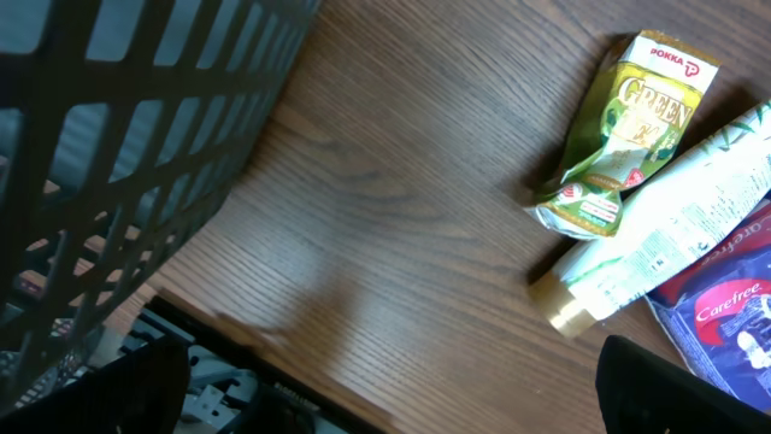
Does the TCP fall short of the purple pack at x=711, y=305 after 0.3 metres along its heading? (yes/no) No.
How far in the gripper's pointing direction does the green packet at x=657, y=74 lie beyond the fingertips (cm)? 17.2
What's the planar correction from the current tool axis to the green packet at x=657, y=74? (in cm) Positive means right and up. [16.0, 4.8]
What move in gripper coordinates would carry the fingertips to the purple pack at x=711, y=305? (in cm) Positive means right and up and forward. [21.3, -9.1, 13.3]
